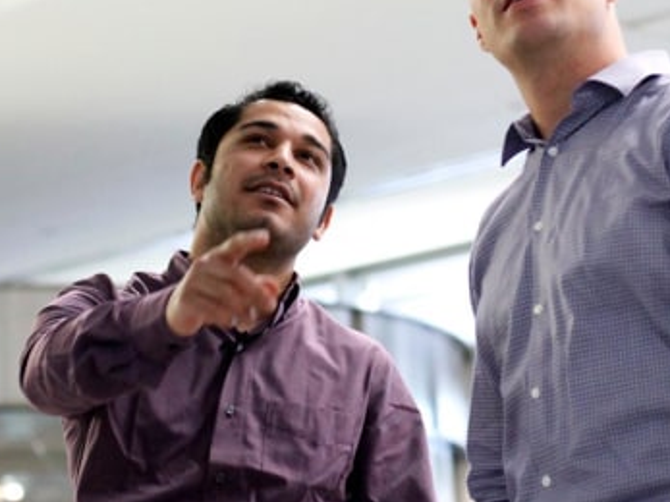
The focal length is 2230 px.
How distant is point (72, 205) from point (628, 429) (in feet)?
29.7

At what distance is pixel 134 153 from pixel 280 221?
23.2 ft

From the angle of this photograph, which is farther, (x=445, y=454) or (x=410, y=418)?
(x=445, y=454)

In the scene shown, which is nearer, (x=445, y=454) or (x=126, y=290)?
(x=126, y=290)

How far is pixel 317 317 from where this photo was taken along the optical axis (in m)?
3.62

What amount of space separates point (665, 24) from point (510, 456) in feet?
19.8

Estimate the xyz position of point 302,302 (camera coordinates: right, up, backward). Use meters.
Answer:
(-0.05, -0.08, -3.60)

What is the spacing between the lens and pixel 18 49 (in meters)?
8.56

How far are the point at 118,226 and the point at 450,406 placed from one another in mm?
2000

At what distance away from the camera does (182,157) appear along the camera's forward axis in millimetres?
10372

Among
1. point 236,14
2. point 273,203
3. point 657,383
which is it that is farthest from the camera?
point 236,14

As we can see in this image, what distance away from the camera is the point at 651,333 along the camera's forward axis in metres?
2.47

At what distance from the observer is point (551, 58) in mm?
2723

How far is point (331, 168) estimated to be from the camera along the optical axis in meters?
3.49

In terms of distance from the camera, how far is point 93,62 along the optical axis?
345 inches

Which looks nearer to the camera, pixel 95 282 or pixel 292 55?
pixel 95 282

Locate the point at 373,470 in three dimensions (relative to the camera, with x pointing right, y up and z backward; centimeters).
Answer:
(6, -34, -351)

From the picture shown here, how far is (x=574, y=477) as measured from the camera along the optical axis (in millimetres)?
2465

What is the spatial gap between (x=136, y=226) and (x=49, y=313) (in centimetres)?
864

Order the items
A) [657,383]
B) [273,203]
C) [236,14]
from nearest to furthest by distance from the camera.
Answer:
[657,383] → [273,203] → [236,14]

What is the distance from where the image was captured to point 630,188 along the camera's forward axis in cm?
255

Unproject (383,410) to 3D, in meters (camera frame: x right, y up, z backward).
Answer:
(0.08, -0.25, -3.56)

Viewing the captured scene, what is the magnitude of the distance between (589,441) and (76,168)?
8244mm
